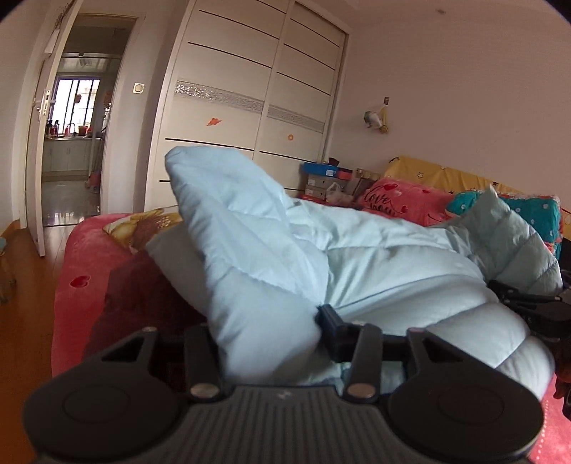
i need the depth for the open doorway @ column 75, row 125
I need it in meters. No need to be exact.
1.91 m.
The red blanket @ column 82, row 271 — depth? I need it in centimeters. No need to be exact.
41 cm.
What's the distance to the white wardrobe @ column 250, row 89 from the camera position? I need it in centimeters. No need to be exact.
189 cm.
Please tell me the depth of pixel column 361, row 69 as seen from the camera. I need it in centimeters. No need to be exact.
206 cm.
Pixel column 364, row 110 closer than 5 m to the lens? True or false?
True.
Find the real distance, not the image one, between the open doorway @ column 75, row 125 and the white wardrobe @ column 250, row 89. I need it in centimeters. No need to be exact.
190 cm.
